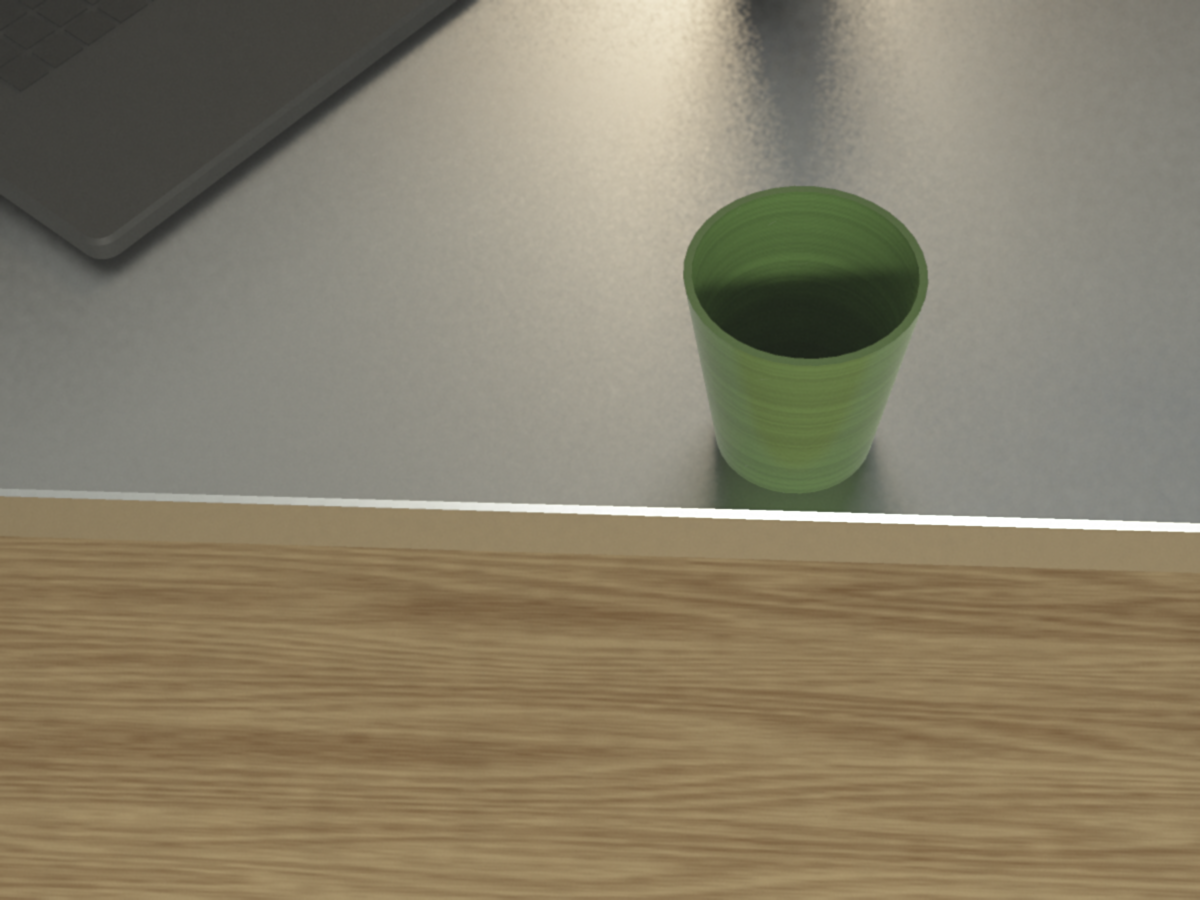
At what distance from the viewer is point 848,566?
182.0 cm

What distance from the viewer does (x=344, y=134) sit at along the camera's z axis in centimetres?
90.6

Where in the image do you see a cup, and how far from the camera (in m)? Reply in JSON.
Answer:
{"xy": [801, 306], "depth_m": 0.792}

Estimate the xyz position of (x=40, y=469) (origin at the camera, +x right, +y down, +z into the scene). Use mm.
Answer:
(-211, 7, 798)

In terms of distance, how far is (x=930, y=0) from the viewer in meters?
0.95

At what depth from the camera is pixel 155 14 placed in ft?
3.08

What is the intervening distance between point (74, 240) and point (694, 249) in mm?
277

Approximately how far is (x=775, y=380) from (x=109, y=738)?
3.761ft

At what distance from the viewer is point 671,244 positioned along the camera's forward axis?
0.86 meters

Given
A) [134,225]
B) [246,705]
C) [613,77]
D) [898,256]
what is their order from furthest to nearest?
[246,705], [613,77], [134,225], [898,256]

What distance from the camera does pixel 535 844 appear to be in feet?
5.46

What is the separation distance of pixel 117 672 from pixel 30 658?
0.254 feet

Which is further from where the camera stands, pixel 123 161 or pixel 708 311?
pixel 123 161

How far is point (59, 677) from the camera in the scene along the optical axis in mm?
1771

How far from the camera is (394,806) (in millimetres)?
1688

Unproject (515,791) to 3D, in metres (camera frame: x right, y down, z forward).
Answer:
(-0.068, 0.273, 1.694)

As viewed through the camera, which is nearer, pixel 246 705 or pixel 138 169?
pixel 138 169

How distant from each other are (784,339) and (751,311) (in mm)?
22
